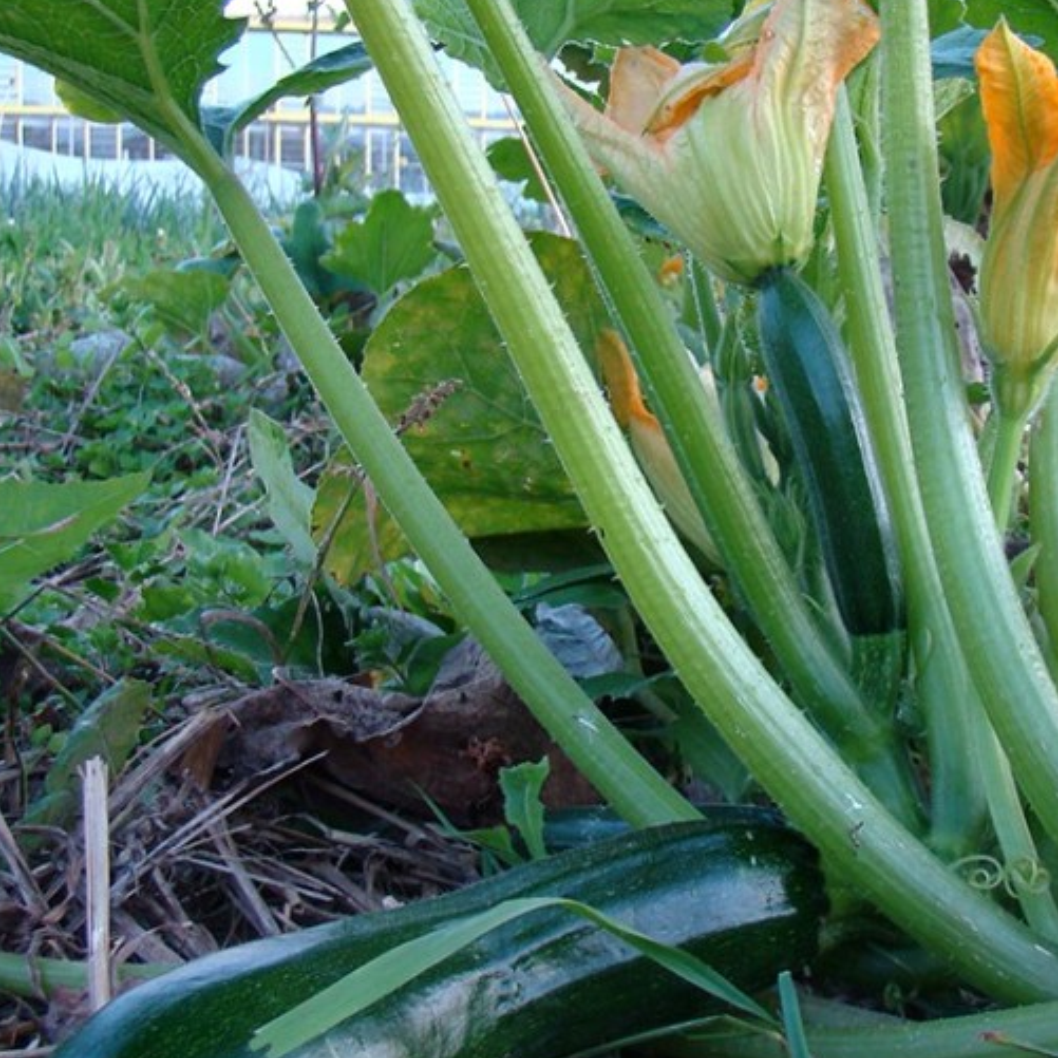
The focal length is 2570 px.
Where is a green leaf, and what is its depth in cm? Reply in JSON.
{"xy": [455, 945], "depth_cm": 61.9}
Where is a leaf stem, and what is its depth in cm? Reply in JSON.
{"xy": [638, 512], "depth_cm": 72.3}
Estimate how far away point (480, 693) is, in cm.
86.0
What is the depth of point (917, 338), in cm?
78.1
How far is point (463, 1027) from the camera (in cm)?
67.7
